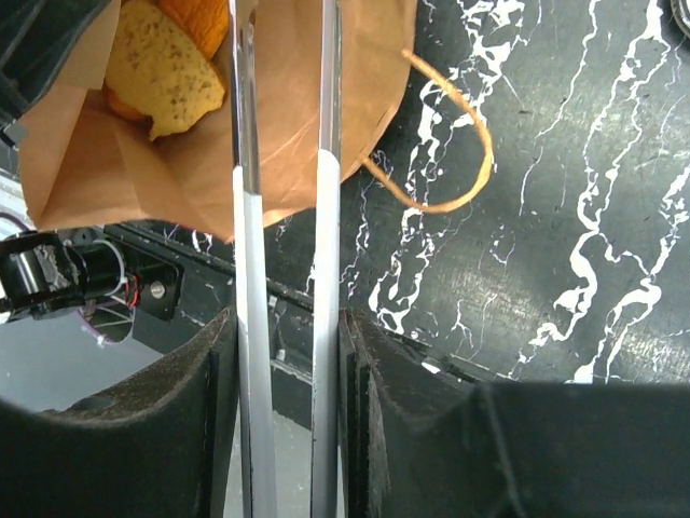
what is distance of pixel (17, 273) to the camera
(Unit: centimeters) 40.5 centimeters
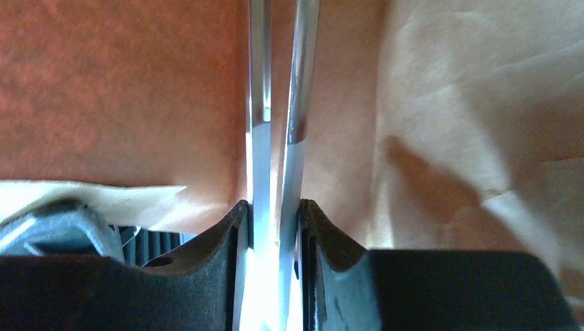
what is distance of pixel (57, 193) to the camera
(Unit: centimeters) 9.9 centimeters
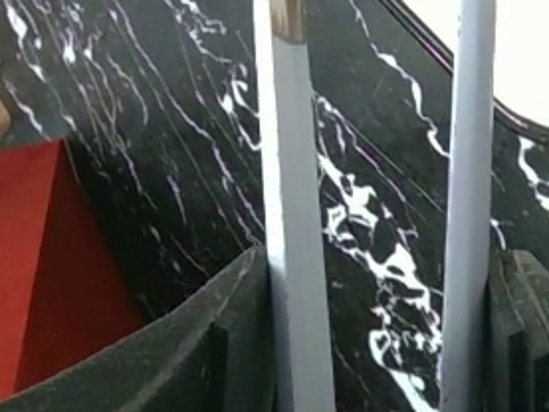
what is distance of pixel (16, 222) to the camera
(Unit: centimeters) 46.4 centimeters
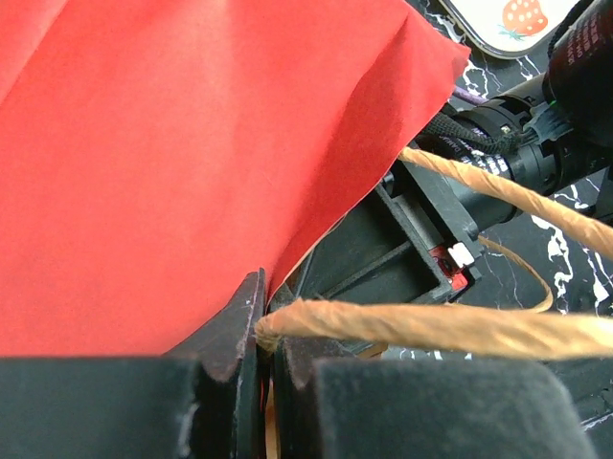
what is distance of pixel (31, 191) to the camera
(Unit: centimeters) 16.3 centimeters
